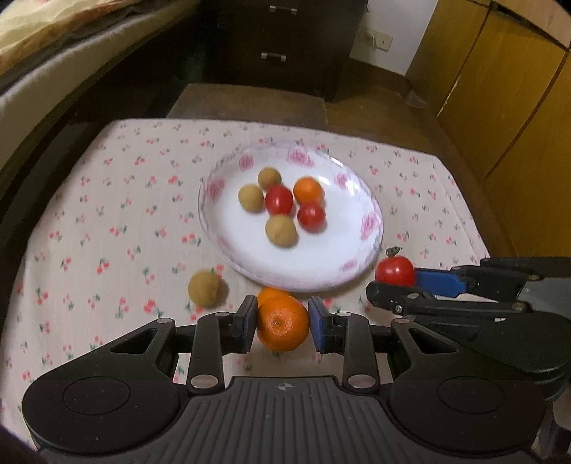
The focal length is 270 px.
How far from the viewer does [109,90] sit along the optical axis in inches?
13.09

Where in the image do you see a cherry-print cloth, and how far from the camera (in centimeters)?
(107, 221), 24.4 centimeters

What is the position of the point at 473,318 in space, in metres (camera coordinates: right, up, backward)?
(0.088, -0.036, -0.099)

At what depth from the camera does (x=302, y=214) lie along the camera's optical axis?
0.27 m

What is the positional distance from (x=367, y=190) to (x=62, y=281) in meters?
0.34

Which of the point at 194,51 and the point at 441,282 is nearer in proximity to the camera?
the point at 441,282

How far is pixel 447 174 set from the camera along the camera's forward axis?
1.331 feet

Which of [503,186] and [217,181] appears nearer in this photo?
[217,181]

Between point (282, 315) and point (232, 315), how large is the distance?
0.04 m

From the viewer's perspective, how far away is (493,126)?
65.5cm

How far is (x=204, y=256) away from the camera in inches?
9.78

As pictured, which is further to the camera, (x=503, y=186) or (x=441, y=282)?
(x=503, y=186)

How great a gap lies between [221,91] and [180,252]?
1.198 feet

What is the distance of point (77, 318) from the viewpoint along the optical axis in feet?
0.60

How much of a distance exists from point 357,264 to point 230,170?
0.552 ft

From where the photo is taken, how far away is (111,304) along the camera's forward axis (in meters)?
0.20

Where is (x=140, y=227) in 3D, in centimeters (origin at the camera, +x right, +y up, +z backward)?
(-15.1, 1.5, -25.0)

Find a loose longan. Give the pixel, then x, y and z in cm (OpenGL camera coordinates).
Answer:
(208, 288), at (-6.2, -3.8, -20.9)

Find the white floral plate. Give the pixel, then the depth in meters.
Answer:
[314, 266], 0.257 meters

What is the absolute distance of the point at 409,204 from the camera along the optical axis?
34.5 centimetres
